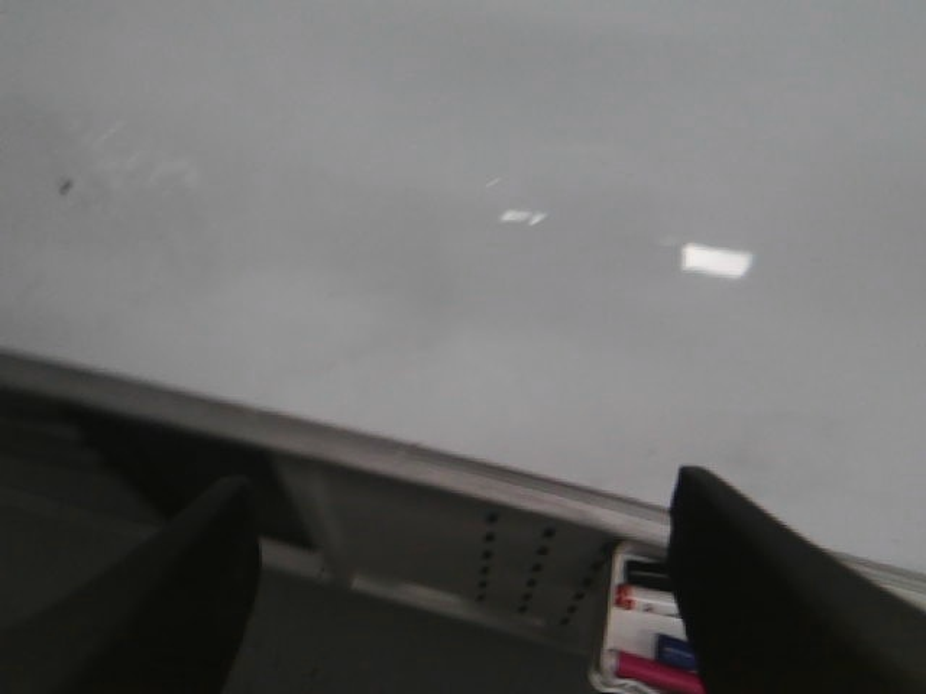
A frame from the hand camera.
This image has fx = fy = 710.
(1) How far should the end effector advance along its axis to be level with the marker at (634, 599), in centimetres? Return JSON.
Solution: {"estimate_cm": 25.9}
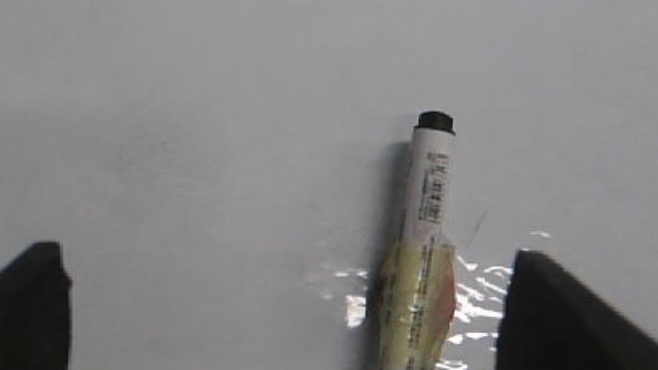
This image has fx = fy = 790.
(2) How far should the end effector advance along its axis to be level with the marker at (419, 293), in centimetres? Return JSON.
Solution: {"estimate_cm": 13.9}
